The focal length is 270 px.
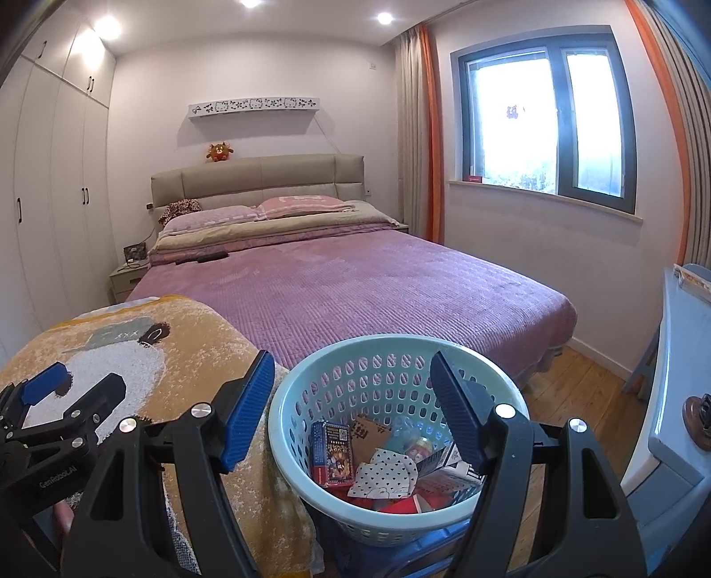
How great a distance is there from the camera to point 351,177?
7.644ft

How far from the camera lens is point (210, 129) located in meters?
1.789

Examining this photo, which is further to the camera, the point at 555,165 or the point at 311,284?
the point at 555,165

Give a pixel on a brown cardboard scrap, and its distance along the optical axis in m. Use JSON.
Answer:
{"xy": [371, 434], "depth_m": 0.333}

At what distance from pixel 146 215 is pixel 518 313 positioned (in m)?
2.610

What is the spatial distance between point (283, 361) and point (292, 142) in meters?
2.178

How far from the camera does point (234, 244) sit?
1.503 m

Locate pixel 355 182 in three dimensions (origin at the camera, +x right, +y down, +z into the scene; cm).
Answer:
(0.3, -97.0, 236.3)

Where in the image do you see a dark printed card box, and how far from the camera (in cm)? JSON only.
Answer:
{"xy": [332, 454], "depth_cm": 29.2}

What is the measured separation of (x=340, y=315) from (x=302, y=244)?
926 mm

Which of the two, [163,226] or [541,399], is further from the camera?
[163,226]

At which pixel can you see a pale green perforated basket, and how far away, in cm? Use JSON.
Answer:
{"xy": [285, 427], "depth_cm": 22.7}

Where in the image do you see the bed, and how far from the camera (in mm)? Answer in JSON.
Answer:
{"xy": [356, 285], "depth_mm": 982}

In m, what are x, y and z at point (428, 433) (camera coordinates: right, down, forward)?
(0.113, 0.223, 0.373)

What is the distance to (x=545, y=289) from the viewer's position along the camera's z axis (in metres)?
0.926

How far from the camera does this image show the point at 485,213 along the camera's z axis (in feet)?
6.012

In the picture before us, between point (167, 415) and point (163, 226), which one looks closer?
point (167, 415)

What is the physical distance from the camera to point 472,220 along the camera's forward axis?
1.977m

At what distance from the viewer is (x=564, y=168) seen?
4.044 feet

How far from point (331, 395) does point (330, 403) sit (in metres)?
0.013

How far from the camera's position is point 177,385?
9.10 inches
